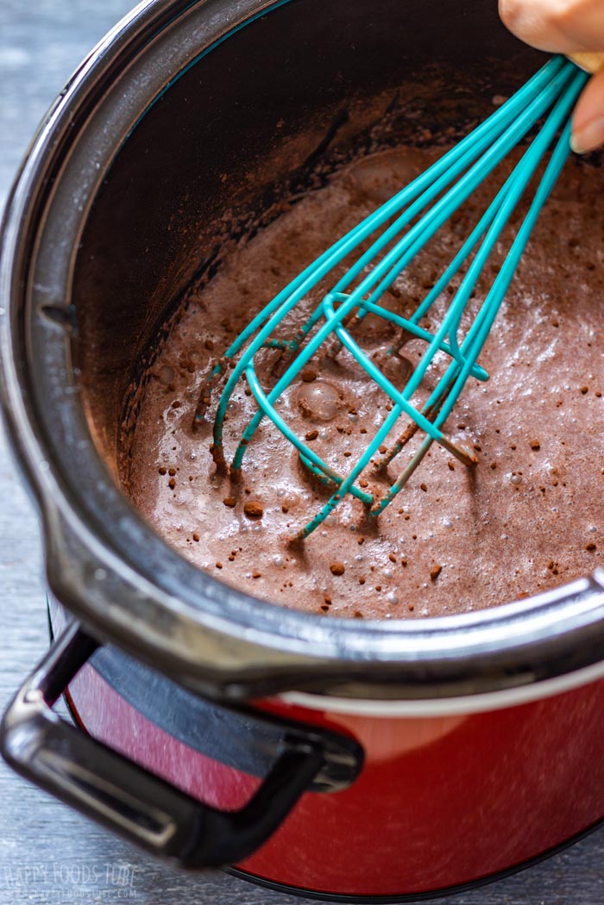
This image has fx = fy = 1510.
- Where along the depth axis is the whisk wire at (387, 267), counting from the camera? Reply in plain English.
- The depth of the whisk wire at (387, 267) is 417 millimeters.
